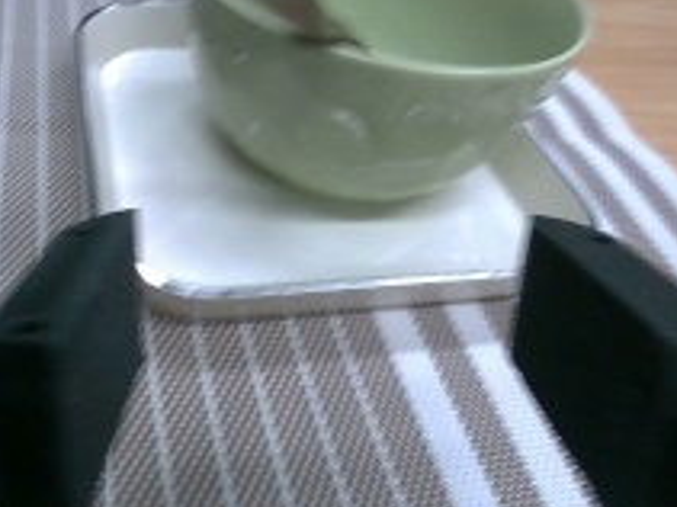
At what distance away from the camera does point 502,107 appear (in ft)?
0.600

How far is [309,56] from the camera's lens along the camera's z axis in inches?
6.53

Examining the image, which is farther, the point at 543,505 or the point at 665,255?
the point at 665,255

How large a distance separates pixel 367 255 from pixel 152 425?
8.5 centimetres

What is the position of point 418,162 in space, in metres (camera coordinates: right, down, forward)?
(0.022, -0.025, 0.195)

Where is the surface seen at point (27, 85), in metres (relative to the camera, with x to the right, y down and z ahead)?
(-0.111, -0.060, 0.236)

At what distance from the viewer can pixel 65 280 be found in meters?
0.079

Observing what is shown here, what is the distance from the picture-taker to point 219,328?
7.19 inches

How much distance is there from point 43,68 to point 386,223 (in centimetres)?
13.9

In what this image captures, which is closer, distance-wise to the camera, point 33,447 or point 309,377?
point 33,447

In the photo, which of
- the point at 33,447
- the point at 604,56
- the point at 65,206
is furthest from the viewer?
the point at 604,56

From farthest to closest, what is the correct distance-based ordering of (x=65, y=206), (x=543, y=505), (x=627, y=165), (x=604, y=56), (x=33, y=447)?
(x=604, y=56) > (x=627, y=165) > (x=65, y=206) > (x=543, y=505) > (x=33, y=447)

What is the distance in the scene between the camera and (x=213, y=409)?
0.165 m

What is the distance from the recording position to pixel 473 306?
21.2 cm

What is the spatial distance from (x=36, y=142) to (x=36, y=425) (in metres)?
0.170

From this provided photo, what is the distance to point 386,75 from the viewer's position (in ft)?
0.542

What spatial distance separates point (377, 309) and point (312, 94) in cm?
6.2

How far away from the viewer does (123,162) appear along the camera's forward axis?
21.7 centimetres

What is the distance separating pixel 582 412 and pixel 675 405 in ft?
0.054

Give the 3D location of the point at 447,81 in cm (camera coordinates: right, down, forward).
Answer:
(2.5, -4.1, 16.7)

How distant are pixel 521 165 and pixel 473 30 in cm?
5.1

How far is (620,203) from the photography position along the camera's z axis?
0.882ft
